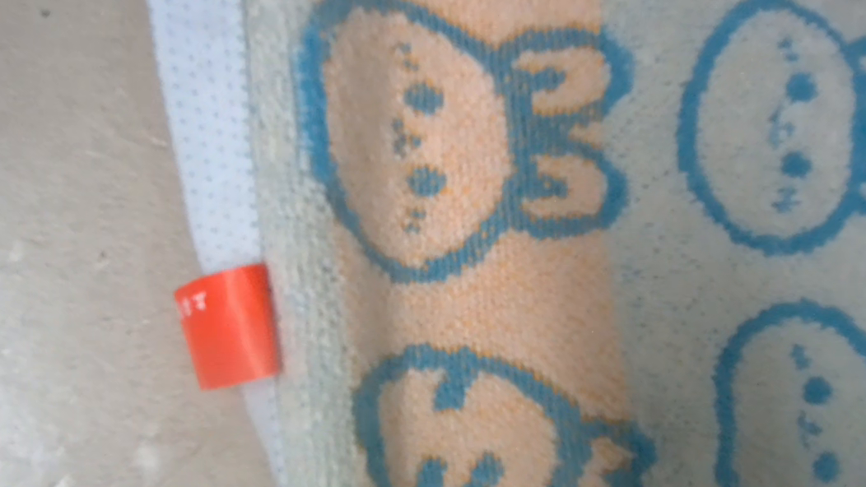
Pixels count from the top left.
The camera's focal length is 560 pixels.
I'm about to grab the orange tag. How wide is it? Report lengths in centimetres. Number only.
1.5
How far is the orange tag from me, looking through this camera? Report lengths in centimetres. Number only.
9.1
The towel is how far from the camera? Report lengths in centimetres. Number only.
11.6
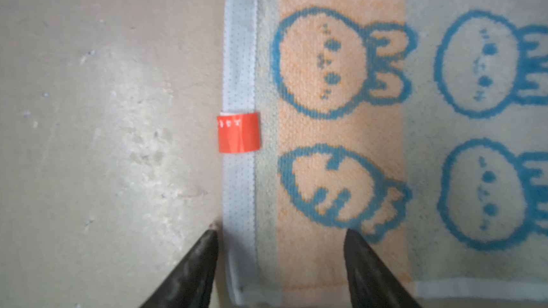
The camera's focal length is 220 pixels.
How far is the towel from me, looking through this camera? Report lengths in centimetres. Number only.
10.4
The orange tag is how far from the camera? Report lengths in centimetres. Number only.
9.3
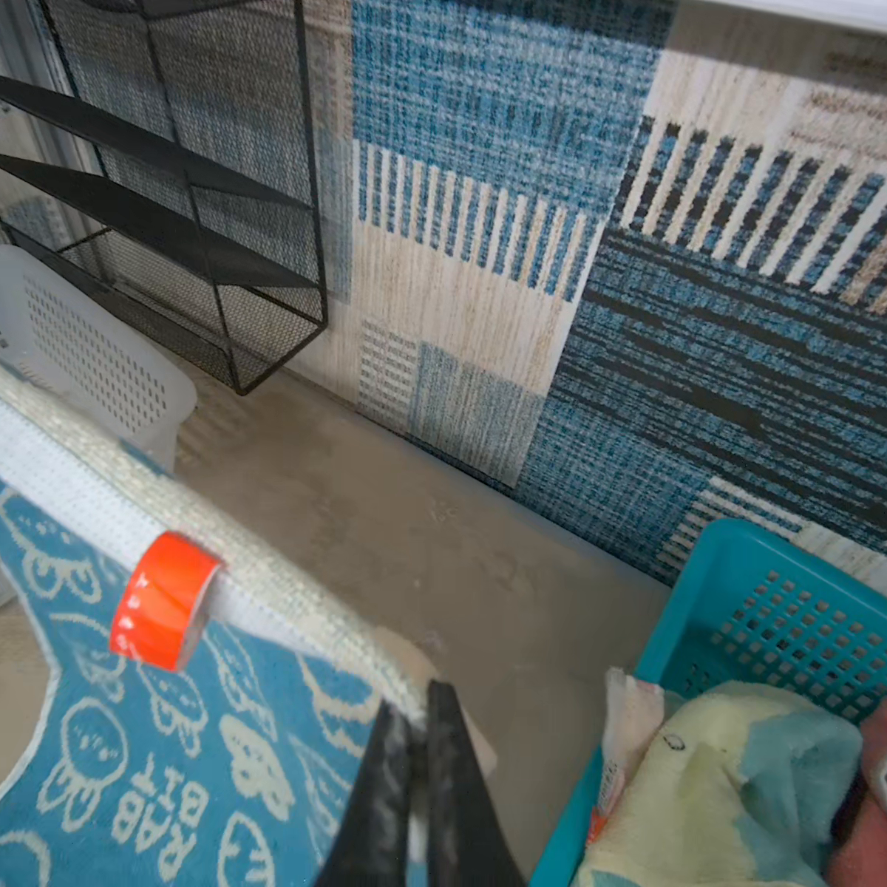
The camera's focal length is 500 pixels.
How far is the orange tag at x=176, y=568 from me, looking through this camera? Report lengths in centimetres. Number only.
10.6
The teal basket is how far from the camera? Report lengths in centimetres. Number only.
36.2
